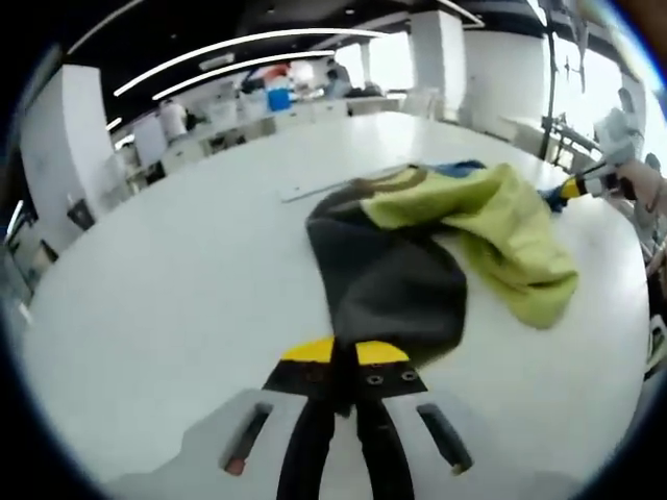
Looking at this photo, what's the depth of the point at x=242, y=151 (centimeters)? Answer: around 63.4 centimeters
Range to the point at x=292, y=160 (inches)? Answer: around 18.3 inches
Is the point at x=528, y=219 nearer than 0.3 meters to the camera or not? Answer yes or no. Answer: yes
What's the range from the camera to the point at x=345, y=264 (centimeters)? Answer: around 17.8 centimeters
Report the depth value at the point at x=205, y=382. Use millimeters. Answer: around 122 millimeters
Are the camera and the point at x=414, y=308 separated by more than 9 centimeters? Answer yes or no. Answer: yes
